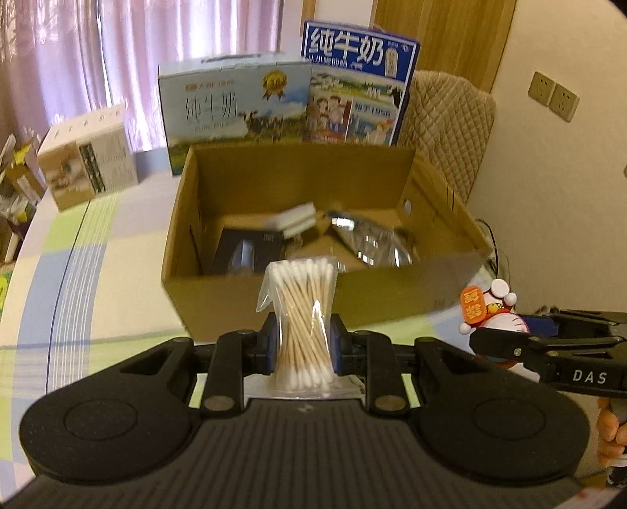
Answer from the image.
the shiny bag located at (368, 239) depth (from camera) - 38 cm
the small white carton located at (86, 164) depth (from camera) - 39 cm
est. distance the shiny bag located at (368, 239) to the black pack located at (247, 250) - 16 cm
